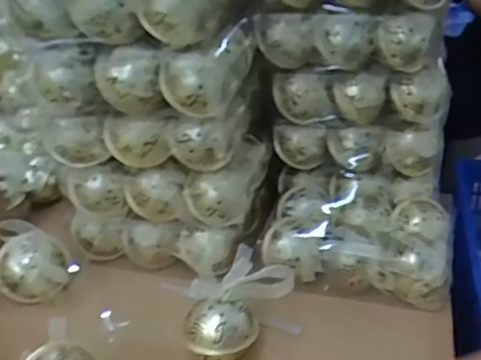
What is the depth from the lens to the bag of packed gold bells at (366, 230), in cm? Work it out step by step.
Edge pixels: (265, 233), (450, 277)
Physical size across the line of sight ≈ 18.4 cm
Apparent size = √((450 − 265)² + (277 − 233)²) = 190 px
Focal length ≈ 590 px
Distance = focal length × physical size / apparent size = 590 × 18.4 / 190 = 57.1 cm
